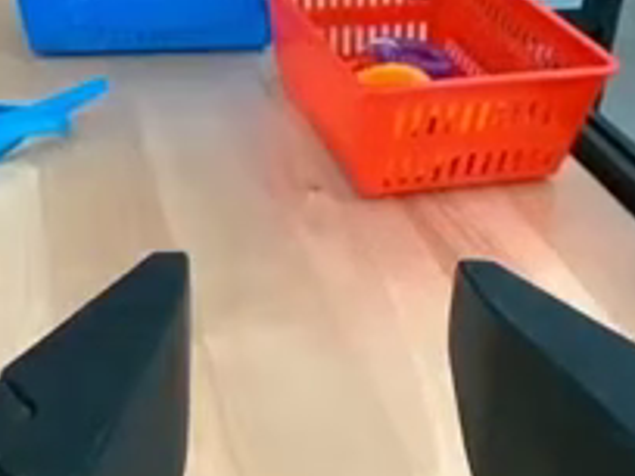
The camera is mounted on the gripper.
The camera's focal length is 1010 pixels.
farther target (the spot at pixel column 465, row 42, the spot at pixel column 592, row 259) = the spot at pixel column 465, row 42
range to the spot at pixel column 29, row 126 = 42.9 cm
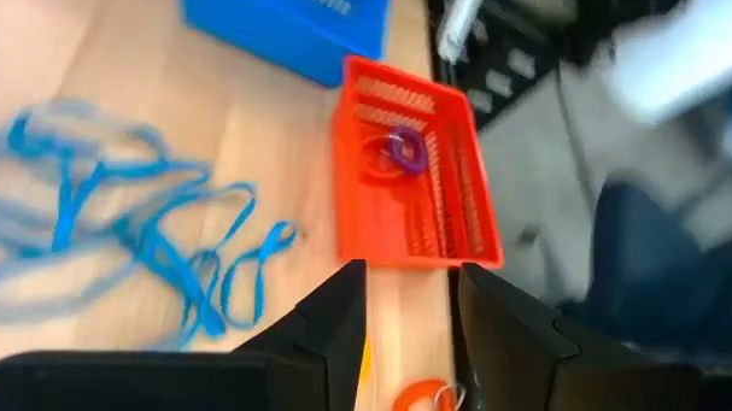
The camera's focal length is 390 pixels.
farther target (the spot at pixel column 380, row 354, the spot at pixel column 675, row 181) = the spot at pixel column 675, row 181
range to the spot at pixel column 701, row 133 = 295.5 cm
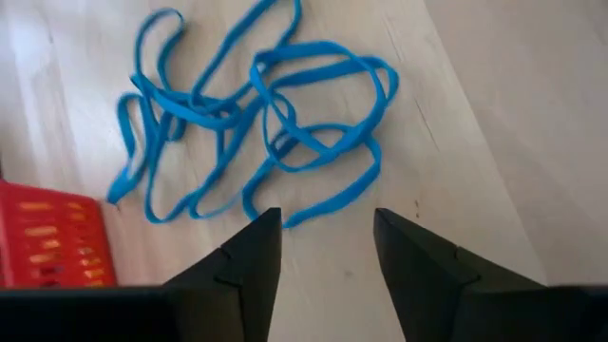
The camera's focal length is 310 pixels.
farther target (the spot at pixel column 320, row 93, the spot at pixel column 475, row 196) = the spot at pixel column 320, row 93
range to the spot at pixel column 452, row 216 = 11.9 cm
